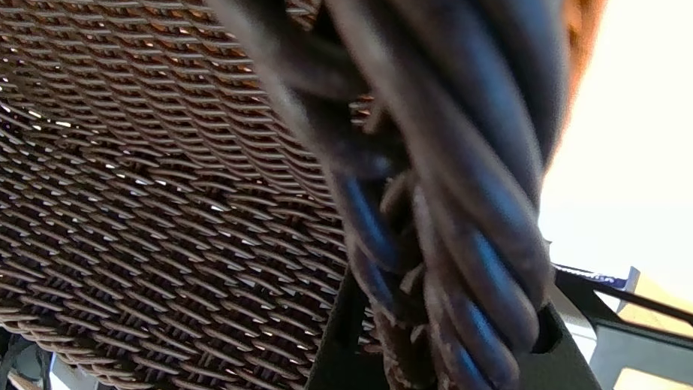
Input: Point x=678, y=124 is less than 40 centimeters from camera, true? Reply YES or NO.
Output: YES
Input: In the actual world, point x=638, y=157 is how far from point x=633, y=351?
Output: Somewhere around 14.7 centimeters.
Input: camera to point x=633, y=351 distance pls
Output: It's about 33.7 centimeters away.
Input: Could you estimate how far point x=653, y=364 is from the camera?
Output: Estimated at 33.7 centimeters.
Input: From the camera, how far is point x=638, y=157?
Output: I'd estimate 29.8 centimeters.
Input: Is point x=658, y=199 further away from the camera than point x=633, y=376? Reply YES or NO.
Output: NO
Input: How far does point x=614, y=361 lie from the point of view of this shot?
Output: Depth: 34.9 centimeters.
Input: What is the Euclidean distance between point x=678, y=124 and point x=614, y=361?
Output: Roughly 18.3 centimeters in a straight line.
